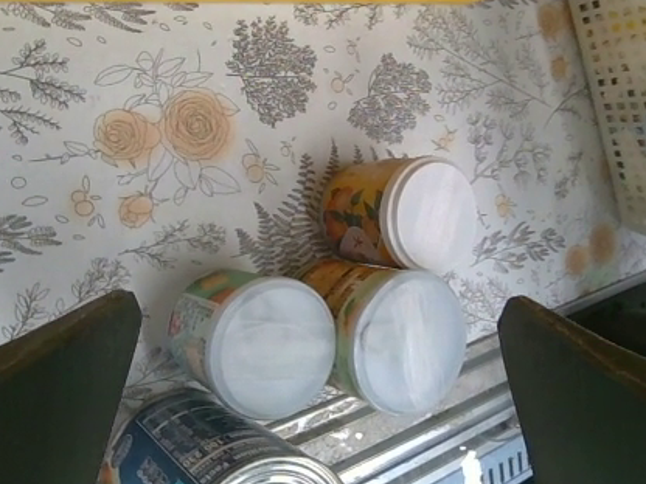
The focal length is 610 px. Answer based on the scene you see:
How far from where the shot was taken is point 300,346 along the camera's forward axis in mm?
292

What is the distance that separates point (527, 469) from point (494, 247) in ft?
0.624

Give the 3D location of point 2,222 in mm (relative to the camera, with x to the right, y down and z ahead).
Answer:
(-151, -9, 283)

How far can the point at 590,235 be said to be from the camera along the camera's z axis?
1.747ft

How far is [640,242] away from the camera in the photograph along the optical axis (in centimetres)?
57.5

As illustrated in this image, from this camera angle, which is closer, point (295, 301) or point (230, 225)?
point (295, 301)

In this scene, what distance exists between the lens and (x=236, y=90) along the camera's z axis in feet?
1.127

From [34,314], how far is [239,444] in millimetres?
122

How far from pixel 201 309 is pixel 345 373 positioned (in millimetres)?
78

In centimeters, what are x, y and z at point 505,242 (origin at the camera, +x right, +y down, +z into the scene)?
(14.3, 0.1, 47.2)

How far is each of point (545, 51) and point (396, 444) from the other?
33.1 centimetres

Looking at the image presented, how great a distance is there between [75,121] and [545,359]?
0.260 meters

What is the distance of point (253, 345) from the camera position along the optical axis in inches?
11.00

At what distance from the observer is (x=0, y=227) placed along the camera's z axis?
0.929 feet

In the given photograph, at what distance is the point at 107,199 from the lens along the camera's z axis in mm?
309

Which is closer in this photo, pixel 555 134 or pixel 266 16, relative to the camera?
pixel 266 16

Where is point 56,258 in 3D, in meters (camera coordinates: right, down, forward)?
(-0.131, 0.008, 0.297)

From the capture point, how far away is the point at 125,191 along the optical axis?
313 mm

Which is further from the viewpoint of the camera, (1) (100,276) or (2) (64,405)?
(1) (100,276)

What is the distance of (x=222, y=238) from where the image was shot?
1.130 ft

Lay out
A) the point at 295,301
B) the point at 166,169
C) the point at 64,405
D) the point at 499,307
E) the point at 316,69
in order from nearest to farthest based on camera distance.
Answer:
the point at 64,405 → the point at 295,301 → the point at 166,169 → the point at 316,69 → the point at 499,307

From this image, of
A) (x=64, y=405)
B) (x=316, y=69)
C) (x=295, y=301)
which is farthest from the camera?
(x=316, y=69)

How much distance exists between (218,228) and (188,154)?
0.146ft
